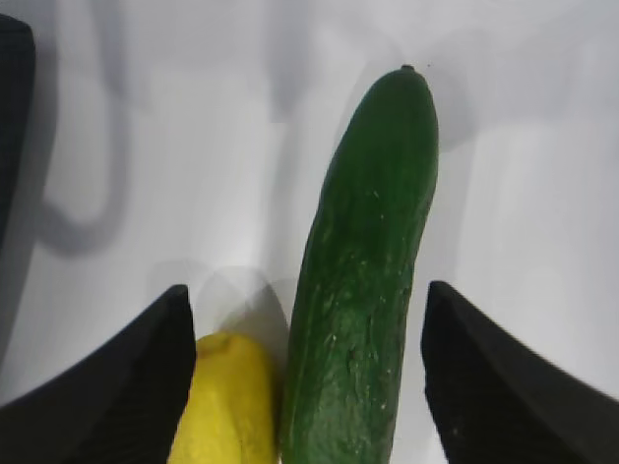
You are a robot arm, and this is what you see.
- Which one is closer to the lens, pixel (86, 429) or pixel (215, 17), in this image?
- pixel (86, 429)
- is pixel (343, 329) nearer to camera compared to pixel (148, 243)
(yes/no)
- yes
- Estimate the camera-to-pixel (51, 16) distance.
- 21.3 centimeters
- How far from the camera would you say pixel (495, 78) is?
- 17.5 centimeters
